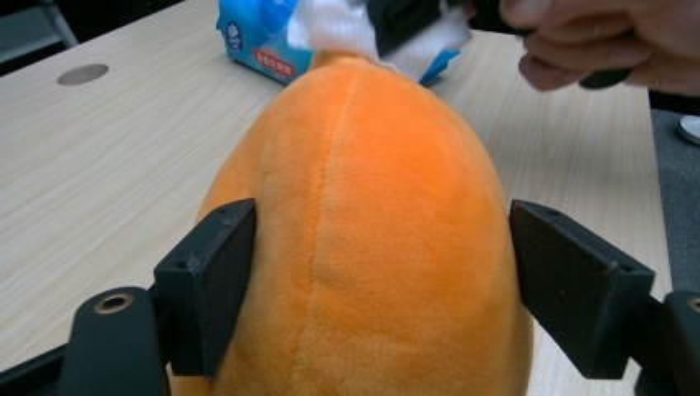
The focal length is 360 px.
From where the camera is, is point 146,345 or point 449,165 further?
point 449,165

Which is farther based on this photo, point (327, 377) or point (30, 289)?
point (30, 289)

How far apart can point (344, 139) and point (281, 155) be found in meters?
0.017

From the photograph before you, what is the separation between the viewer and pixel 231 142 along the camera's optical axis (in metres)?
0.276

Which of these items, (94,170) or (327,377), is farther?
(94,170)

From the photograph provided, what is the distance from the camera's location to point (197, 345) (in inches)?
2.51

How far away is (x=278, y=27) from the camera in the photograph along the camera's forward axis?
0.296 metres

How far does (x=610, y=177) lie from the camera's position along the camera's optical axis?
0.228 m

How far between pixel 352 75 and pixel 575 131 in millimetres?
237

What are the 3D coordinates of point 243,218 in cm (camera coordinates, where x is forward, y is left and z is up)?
(8.0, 2.4, -0.5)

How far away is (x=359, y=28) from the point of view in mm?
137

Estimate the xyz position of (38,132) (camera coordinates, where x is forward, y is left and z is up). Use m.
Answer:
(0.302, 0.265, 0.056)

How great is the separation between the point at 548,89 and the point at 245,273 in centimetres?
19.3

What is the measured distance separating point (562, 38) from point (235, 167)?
16.0cm

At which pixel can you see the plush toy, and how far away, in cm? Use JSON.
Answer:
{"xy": [372, 230], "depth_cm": 7.3}

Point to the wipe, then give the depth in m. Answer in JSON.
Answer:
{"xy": [331, 25], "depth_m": 0.137}

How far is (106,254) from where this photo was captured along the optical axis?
0.675 feet

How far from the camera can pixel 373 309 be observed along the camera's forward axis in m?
0.069

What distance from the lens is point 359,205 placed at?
0.244ft
